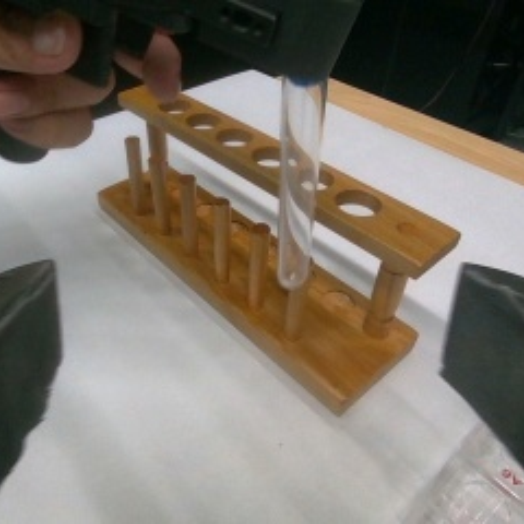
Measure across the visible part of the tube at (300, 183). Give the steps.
True size ≈ 1.3 cm
Opposite edges: (280, 183), (317, 184)
Size in the image = √((317 − 280)² + (184 − 183)²) = 37 px
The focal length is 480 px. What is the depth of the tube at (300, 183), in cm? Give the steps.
Depth = focal length × true size ÷ size in the image = 480 × 1.3 ÷ 37 = 16.9 cm
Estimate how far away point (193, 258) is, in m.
0.311
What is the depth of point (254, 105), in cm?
51.6
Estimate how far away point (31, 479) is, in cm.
22.0
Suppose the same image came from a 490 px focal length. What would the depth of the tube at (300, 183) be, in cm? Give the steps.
Depth = focal length × true size ÷ size in the image = 490 × 1.3 ÷ 37 = 17.2 cm
